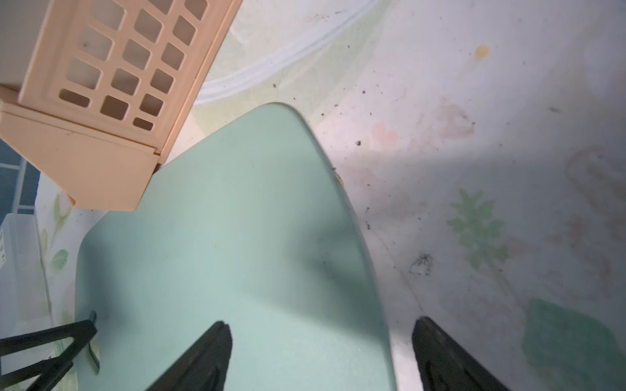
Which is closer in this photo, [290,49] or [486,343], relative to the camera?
[486,343]

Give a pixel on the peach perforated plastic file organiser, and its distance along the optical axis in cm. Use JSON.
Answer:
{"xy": [85, 169], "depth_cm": 16.7}

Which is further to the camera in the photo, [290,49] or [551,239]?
[290,49]

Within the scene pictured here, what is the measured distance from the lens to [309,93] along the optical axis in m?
0.15

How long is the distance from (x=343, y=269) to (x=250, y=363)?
9.1 cm

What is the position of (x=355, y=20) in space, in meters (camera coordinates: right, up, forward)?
(0.027, 0.107, 0.141)

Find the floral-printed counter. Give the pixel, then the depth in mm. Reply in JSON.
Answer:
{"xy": [440, 85], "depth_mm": 117}

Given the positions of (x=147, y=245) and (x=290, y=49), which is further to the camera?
(x=147, y=245)

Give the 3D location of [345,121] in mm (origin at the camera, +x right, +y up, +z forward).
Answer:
(20, 45, 137)

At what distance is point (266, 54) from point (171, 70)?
0.07 meters

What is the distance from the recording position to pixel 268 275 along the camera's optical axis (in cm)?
14.8

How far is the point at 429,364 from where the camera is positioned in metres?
0.08

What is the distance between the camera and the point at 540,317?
0.09 metres

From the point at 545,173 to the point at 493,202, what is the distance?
0.074ft

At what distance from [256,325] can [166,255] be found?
0.353 ft

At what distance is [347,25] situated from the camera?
143 millimetres

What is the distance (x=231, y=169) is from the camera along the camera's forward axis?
0.17 m

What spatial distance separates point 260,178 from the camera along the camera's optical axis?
16.0cm

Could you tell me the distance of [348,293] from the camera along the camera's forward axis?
12.6cm
